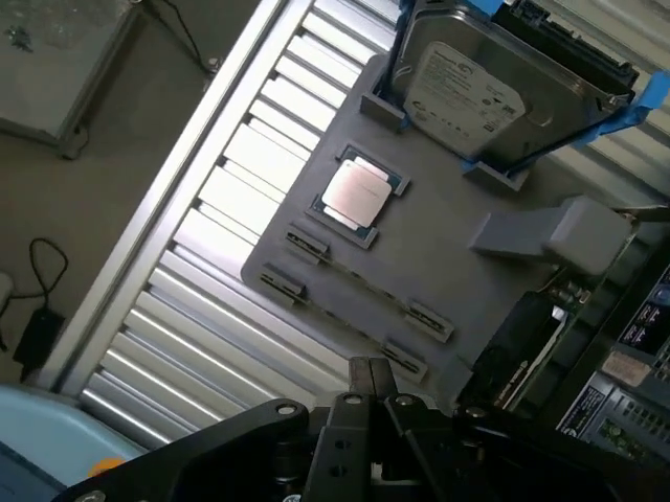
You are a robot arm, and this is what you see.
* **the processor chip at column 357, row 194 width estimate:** 0.042 m
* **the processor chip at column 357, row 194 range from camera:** 0.306 m
